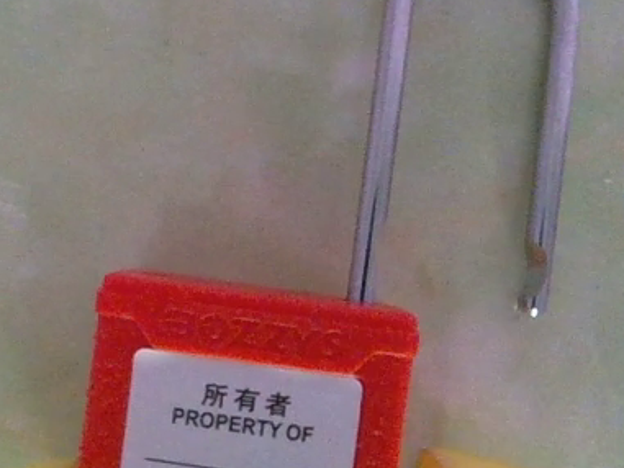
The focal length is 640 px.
Query: Which is closest to the camera between the red padlock seen at (236, 465) and the spot at pixel (208, 128)?
Result: The red padlock seen at (236, 465) is closer to the camera.
Query: Find out if the spot at pixel (346, 385) is farther than 5 cm from the camera
Return a boolean.
Result: true
Query: how far away is the red padlock seen at (236, 465) from the spot at pixel (264, 81)
I need it in centimetres. Round it.
Result: Somewhere around 5 cm.
Query: Checking: how far is the spot at pixel (354, 387) from my camera right now, in centimetres? Round it.
Result: Looks like 8 cm.
Query: The spot at pixel (208, 128) and the spot at pixel (346, 385): distance, in centimetres? Round it.
Result: ~4 cm
